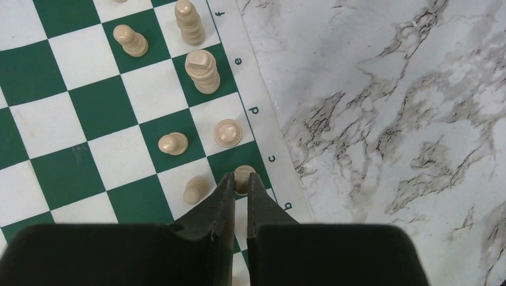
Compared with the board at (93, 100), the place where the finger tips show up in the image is lower.
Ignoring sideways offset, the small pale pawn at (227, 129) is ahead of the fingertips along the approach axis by 1.5 cm.
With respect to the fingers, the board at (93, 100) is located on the left.
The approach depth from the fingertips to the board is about 5.7 cm.
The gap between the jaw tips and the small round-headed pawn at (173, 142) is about 4.9 cm.
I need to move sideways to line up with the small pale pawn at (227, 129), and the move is 0.8 cm to the left.
